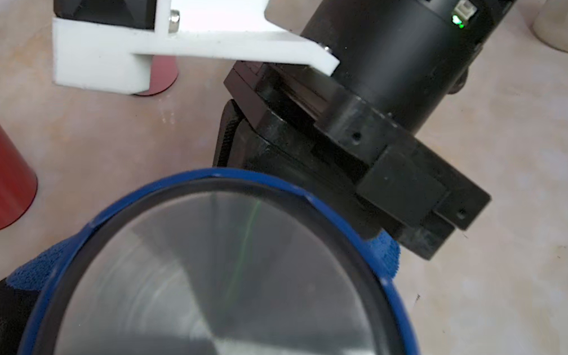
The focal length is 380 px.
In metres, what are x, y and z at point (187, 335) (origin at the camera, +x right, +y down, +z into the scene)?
(-0.018, 0.026, 0.069)

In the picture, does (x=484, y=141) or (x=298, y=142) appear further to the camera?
(x=484, y=141)

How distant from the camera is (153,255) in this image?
2.84 inches

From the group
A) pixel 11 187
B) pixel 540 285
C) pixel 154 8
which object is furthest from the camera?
pixel 540 285

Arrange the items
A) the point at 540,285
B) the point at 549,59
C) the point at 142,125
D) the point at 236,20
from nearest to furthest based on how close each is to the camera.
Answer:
the point at 236,20 → the point at 540,285 → the point at 142,125 → the point at 549,59

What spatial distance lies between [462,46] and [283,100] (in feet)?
0.195

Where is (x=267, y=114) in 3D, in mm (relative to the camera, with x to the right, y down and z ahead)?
(-6, -20, 128)

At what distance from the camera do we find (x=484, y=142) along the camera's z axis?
1.237 feet

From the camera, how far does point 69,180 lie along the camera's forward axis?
1.014 ft

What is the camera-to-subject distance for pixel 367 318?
7.5 centimetres

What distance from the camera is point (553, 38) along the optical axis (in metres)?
0.447

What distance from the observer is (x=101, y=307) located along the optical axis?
6.8 cm

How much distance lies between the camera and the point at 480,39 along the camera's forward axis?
13.8cm

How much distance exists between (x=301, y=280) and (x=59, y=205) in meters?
0.293

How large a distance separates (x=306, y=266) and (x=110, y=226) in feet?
0.128

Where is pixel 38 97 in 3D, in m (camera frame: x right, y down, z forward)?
(-0.259, -0.078, 0.353)

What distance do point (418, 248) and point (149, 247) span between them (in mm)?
96

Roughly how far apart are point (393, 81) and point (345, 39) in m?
0.021

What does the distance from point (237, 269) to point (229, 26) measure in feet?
0.266

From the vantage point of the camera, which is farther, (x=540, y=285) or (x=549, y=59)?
(x=549, y=59)

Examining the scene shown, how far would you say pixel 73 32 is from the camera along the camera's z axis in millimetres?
100

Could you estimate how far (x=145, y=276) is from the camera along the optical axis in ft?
0.232

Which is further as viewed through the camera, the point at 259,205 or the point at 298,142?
the point at 298,142
